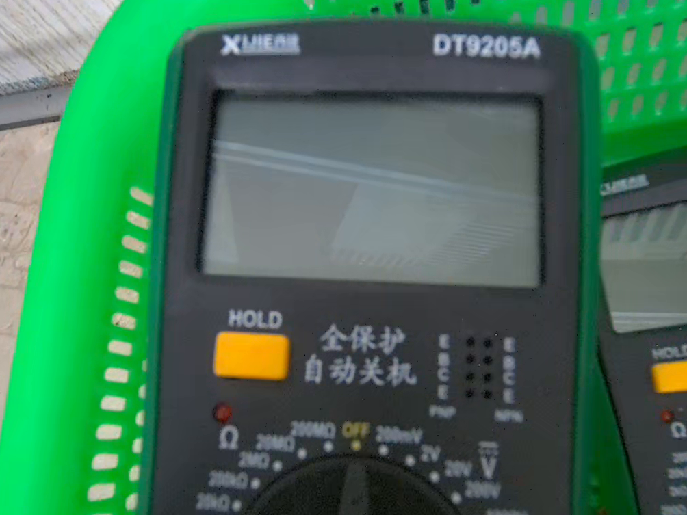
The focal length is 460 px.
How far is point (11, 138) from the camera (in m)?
0.296
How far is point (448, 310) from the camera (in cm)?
7.7
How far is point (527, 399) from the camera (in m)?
0.075
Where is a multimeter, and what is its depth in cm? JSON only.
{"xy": [288, 409], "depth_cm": 7.6}
